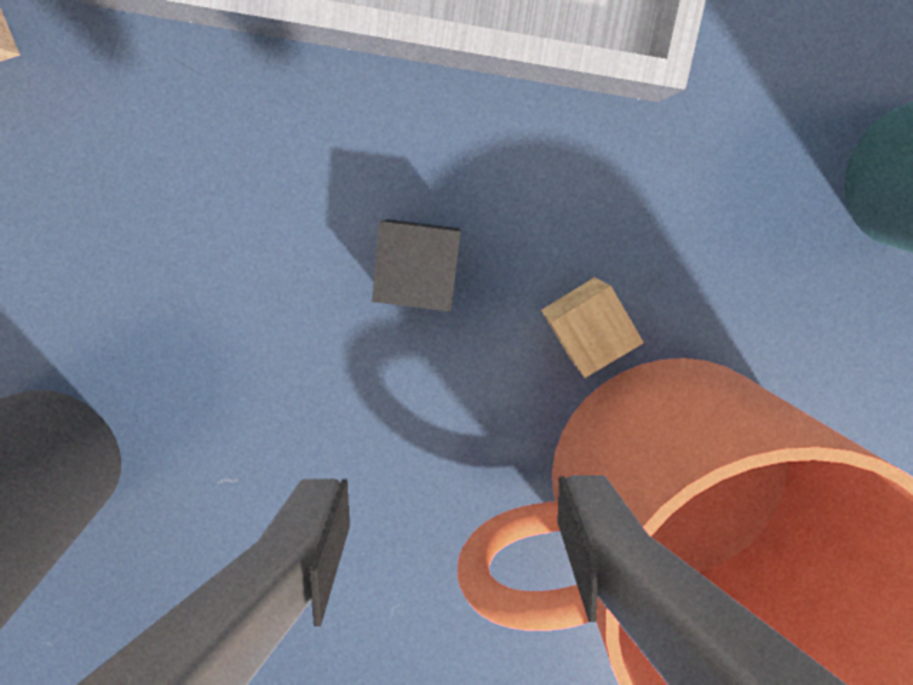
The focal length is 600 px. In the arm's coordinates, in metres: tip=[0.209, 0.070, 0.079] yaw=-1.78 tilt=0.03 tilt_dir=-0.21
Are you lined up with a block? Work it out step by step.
Block: pixel (592, 326)
Where the gripper would land: (451, 355)
Offset right in the image ≈ 0.044 m
Offset up in the image ≈ 0.015 m
Image right, in the arm's axes = (cos(yaw), sin(yaw)) = (cos(-1.78), sin(-1.78)) = (-0.208, -0.978)
Image up, in the arm's axes = (-sin(yaw), cos(yaw)) = (0.978, -0.208)
Move = offset right * image right + offset up * image up = 0.044 * (-0.208, -0.978) + 0.015 * (0.978, -0.208) = (0.006, -0.046) m
Goal = tip + move = (0.209, 0.070) + (0.006, -0.046) = (0.215, 0.024) m
Distance to move = sqrt(0.006^2 + (-0.046)^2) = 0.046 m
Lined up (within 0.02 m)? 0.046 >= 0.02, so no
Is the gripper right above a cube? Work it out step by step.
Cube: pixel (415, 264)
Where the gripper would land: (451, 355)
Offset right in the image ≈ -0.012 m
Offset up in the image ≈ 0.035 m
Image right, in the arm's axes = (cos(yaw), sin(yaw)) = (cos(-1.78), sin(-1.78)) = (-0.208, -0.978)
Image up, in the arm's axes = (-sin(yaw), cos(yaw)) = (0.978, -0.208)
Move = offset right * image right + offset up * image up = -0.012 * (-0.208, -0.978) + 0.035 * (0.978, -0.208) = (0.037, 0.004) m
Goal = tip + move = (0.209, 0.070) + (0.037, 0.004) = (0.246, 0.074) m
Distance to move = sqrt(0.037^2 + 0.004^2) = 0.037 m
Lined up (within 0.02 m)? 0.037 >= 0.02, so no
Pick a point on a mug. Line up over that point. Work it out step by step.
Mug: pixel (741, 530)
Where the gripper would land: (451, 355)
Offset right in the image ≈ 0.107 m
Offset up in the image ≈ -0.067 m
Image right, in the arm's axes = (cos(yaw), sin(yaw)) = (cos(-1.78), sin(-1.78)) = (-0.208, -0.978)
Image up, in the arm's axes = (-sin(yaw), cos(yaw)) = (0.978, -0.208)
Move = offset right * image right + offset up * image up = 0.107 * (-0.208, -0.978) + (-0.067) * (0.978, -0.208) = (-0.088, -0.091) m
Goal = tip + move = (0.209, 0.070) + (-0.088, -0.091) = (0.121, -0.021) m
Distance to move = sqrt((-0.088)^2 + (-0.091)^2) = 0.127 m
Lined up already (within 0.02 m)? 0.127 >= 0.02, so no
